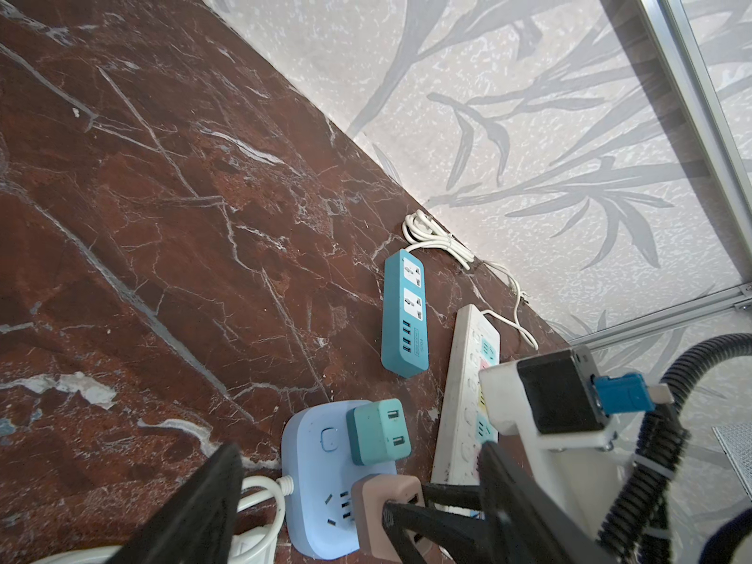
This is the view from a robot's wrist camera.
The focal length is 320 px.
Question: Find the left/right offset of the white power strip at (463, 431) relative to the tips of the gripper. Tell me briefly.
Answer: 124 mm to the right or so.

Question: What is the Euclidean distance from the gripper fingertips to the blue power strip at (404, 330)? Tell me briefly.
Answer: Roughly 291 mm.

Question: Is the fingertip distance to the plug at (376, 421) shorter than 90 mm? True or false?
Answer: False.

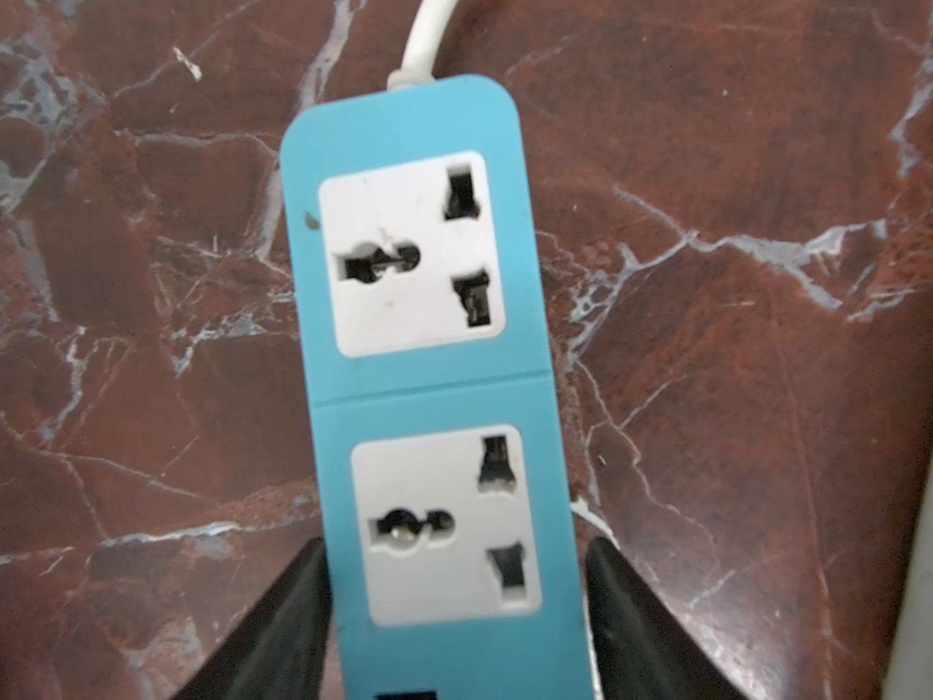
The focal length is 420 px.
Question: Find the left/right offset of the blue power strip at (485, 381) relative to the tips of the gripper. Tell me briefly.
Answer: 6 mm to the right or so.

Question: What is the Euclidean distance from the gripper fingertips to the teal power strip at (435, 415)? Tell me briefly.
Answer: Roughly 37 mm.

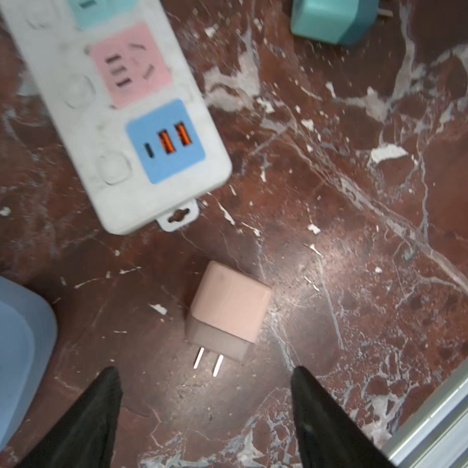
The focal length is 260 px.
Question: Find the left/right offset of the plug at (232, 298) relative to the tips of the gripper. Tell me briefly.
Answer: 17 mm to the right or so.

Question: What is the Euclidean distance from the gripper fingertips to the white power strip at (100, 49)? Tell me briefly.
Answer: Roughly 159 mm.

